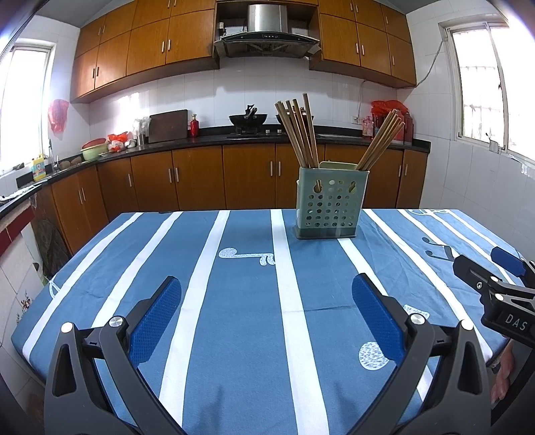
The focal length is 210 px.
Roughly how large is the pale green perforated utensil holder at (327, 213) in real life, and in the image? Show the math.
True size ≈ 15.3 cm
Edges: (330, 238), (334, 162)
Size in the image = √((334 - 330)² + (238 - 162)²) = 76 px
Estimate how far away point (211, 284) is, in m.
0.280
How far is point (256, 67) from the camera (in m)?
1.585
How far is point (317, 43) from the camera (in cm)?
120.9
